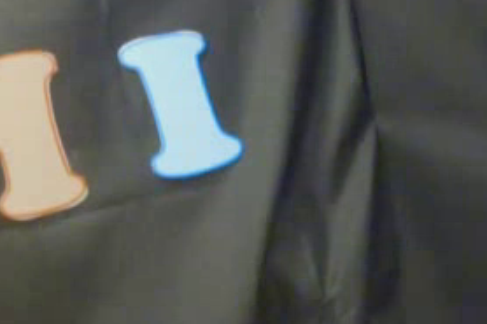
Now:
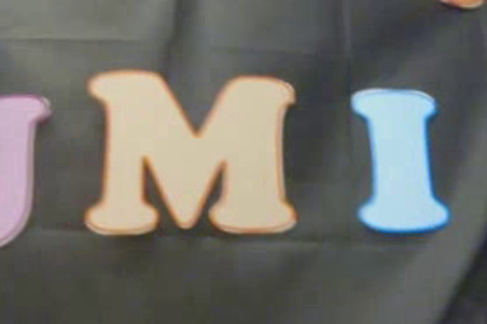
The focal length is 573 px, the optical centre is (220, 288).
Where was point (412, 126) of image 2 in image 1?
[185, 67]
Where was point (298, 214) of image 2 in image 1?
[89, 183]
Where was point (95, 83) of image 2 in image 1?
out of view
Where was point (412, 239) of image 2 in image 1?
[211, 178]
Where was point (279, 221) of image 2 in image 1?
[71, 195]
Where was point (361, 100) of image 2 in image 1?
[128, 52]
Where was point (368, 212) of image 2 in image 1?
[161, 163]
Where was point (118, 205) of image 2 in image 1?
out of view
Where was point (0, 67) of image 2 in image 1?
out of view
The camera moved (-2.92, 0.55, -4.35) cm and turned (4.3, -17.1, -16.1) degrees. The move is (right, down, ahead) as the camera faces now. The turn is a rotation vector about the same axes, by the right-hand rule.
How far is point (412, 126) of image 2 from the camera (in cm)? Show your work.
In image 1: (185, 67)
Lens distortion: too large to triangulate
Depth ≈ 99.6 cm
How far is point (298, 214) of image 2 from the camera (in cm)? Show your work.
In image 1: (89, 183)
Lens distortion: too large to triangulate
Depth ≈ 98.2 cm
